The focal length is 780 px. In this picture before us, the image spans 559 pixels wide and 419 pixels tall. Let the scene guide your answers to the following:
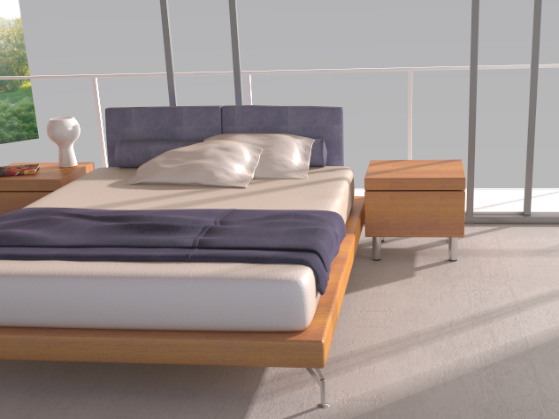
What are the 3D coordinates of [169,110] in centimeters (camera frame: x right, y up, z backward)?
(-76, 69, -556)

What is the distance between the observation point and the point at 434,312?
422 cm

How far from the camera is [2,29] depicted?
24.0 metres

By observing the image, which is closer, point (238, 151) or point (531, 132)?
point (238, 151)

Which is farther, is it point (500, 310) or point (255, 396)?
point (500, 310)

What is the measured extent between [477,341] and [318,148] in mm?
1890

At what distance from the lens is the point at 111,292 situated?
3364 mm

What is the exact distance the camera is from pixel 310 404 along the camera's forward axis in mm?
3320

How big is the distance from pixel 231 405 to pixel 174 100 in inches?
124

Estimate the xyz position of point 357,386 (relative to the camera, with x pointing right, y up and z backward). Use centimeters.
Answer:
(35, -79, -345)

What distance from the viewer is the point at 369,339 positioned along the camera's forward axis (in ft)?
12.9

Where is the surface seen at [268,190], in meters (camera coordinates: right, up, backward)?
(-0.06, 0.11, -4.71)

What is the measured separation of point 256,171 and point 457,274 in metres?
1.42

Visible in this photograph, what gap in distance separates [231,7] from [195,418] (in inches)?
134

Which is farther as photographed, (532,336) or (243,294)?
(532,336)

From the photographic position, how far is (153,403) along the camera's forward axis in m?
3.41

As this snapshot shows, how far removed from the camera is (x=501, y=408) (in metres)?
3.19

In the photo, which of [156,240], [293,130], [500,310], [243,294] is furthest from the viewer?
[293,130]

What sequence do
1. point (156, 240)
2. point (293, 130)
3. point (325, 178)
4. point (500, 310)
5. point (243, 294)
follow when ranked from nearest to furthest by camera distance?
point (243, 294) → point (156, 240) → point (500, 310) → point (325, 178) → point (293, 130)

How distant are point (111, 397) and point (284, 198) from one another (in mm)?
1557

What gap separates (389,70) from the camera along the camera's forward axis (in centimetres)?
637

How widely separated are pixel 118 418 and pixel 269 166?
2.17 meters

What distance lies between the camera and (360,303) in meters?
4.40
